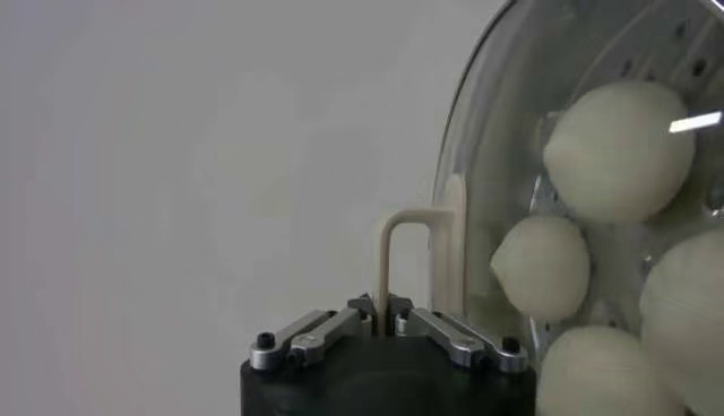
**Question:** From where the camera stands, is the surface at (304, 119) or the surface at (515, 303) closer? Reply in plain English.
**Answer:** It's the surface at (515, 303).

**Question:** From where the camera stands, is the surface at (701, 61) or the surface at (353, 283) closer? Reply in plain English.
**Answer:** It's the surface at (701, 61).

**Question:** From where the camera stands, is the surface at (26, 348) or the surface at (540, 256) closer? Reply in plain English.
**Answer:** It's the surface at (540, 256).

**Question:** What depth would a depth sensor at the camera report for the surface at (196, 361)? A rough figure will do. Reply in plain English.
**Answer:** I'd say 50 cm.

